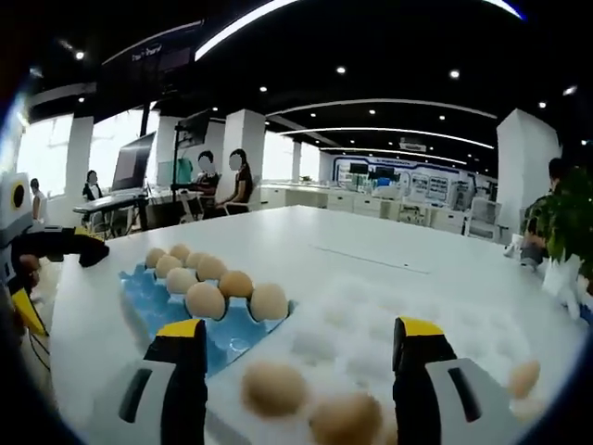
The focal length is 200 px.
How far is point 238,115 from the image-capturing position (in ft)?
13.072

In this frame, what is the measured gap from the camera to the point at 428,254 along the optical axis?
471 millimetres

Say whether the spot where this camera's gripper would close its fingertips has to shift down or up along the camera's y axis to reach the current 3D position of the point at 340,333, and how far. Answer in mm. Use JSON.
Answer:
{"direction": "down", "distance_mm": 41}

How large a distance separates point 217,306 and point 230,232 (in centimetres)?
44.1

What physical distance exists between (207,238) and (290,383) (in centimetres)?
49.3

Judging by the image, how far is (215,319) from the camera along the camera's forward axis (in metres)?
0.166

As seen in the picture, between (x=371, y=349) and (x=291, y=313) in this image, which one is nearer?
(x=371, y=349)

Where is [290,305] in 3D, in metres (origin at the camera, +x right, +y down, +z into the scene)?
(-0.010, 0.082, 0.203)

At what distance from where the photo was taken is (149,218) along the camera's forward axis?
5.834 ft

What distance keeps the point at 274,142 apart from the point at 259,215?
18.225 ft

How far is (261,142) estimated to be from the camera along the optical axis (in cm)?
475.6

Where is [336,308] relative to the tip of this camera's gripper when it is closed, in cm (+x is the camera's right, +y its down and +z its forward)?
(2.9, 3.0, 7.3)

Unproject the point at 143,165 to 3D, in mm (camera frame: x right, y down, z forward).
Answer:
(-597, -247, 538)

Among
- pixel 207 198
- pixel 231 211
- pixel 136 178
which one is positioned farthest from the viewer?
pixel 207 198

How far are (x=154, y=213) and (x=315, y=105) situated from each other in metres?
3.927

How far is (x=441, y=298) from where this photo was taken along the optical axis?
25.8 cm

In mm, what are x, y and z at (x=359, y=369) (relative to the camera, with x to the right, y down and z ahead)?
(47, 108, 119)

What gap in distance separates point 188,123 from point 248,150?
3079 millimetres

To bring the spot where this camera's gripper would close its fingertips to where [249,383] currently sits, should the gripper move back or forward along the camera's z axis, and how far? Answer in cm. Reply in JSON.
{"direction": "back", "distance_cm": 3.5}

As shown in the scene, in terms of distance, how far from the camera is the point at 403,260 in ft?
1.387

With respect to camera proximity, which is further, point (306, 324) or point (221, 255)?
point (221, 255)

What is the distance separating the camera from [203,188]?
7.245 ft

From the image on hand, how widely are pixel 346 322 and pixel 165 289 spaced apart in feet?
0.683

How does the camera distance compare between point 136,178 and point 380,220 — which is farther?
point 380,220

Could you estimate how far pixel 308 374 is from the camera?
0.115 m

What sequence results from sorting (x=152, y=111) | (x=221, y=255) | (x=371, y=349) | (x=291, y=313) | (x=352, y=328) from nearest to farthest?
(x=371, y=349) < (x=352, y=328) < (x=291, y=313) < (x=221, y=255) < (x=152, y=111)

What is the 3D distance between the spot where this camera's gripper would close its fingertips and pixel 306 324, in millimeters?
58
